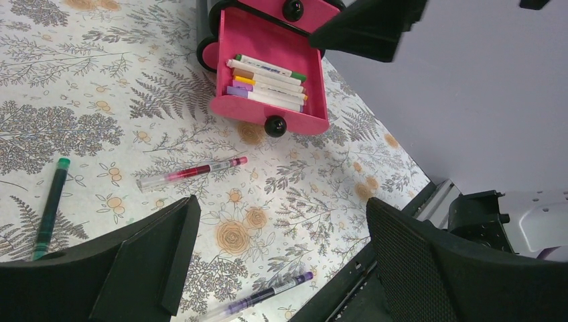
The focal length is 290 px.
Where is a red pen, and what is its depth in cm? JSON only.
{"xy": [147, 184], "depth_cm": 30.8}
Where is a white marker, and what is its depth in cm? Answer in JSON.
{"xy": [233, 64], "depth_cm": 40.5}
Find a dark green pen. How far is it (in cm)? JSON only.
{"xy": [50, 211], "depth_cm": 24.8}
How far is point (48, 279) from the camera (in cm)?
5.5
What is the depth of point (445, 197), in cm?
63.5
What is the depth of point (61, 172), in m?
0.272
